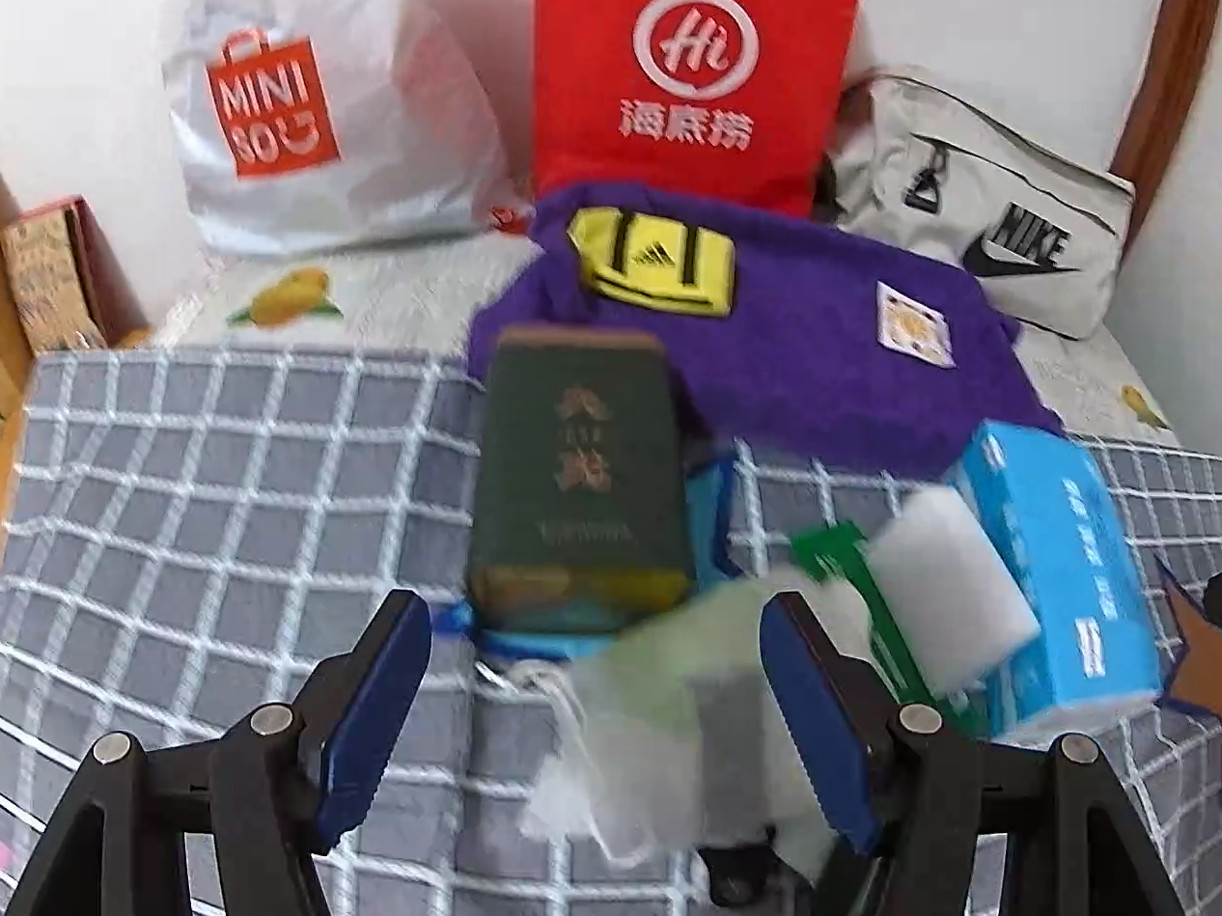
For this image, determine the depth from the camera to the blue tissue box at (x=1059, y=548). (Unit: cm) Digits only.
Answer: 21.0
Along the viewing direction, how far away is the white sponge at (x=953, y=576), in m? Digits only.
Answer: 0.207
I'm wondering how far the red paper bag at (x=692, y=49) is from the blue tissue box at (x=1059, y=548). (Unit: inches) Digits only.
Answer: 14.9
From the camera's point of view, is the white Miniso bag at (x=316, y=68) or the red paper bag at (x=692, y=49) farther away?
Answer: red paper bag
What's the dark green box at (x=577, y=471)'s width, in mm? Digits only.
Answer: 76
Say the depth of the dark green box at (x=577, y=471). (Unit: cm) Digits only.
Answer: 21.4
